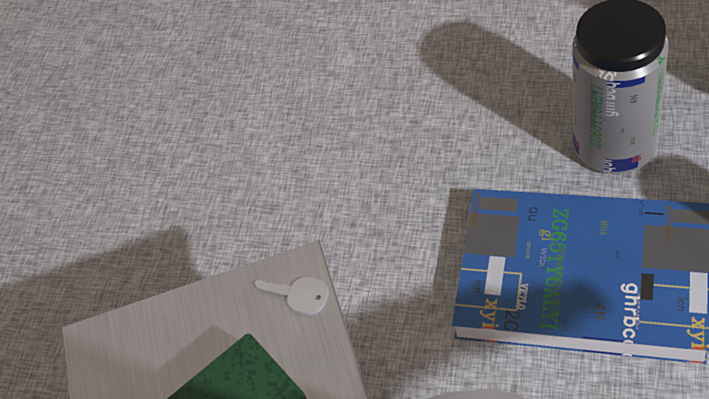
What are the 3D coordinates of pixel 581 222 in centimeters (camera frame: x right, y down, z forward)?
(18.9, 1.9, 82.6)

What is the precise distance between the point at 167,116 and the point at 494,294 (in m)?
0.401

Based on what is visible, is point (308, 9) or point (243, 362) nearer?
point (243, 362)

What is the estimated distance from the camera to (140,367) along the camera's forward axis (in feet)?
2.194

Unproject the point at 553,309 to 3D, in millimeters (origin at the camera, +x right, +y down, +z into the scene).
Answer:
(157, 87, 786)

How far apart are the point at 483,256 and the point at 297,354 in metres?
0.231

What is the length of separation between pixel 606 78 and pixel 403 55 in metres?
0.277

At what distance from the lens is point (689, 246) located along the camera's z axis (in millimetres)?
795

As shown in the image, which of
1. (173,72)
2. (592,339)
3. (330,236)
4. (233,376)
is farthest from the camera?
(173,72)

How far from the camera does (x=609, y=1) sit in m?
0.789

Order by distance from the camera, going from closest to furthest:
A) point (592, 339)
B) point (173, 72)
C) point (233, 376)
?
point (233, 376) → point (592, 339) → point (173, 72)

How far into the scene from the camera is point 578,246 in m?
0.813

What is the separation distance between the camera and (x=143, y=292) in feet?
2.937

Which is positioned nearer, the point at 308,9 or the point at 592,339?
the point at 592,339

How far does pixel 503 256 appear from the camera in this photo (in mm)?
821

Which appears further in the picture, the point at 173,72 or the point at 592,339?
the point at 173,72

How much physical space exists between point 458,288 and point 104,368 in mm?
292

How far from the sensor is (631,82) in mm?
770

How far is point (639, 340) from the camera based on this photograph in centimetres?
75.8

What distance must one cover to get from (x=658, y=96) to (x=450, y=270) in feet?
0.730

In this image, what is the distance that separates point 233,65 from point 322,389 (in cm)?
48.9

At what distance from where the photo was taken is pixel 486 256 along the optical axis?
0.824 metres

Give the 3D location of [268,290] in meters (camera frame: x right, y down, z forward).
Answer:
(-0.059, 0.062, 0.682)
